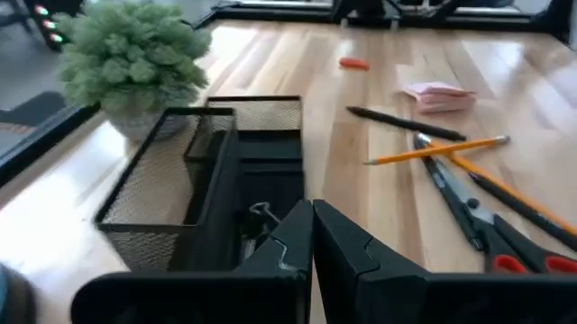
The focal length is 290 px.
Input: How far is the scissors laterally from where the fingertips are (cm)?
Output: right: 16.1
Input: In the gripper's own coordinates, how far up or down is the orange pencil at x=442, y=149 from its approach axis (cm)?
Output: down: 3.6
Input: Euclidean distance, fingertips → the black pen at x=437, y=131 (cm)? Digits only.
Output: 29.1
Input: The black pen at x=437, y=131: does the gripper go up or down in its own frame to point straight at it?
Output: down
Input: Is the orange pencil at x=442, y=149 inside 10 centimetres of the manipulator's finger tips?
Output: No.
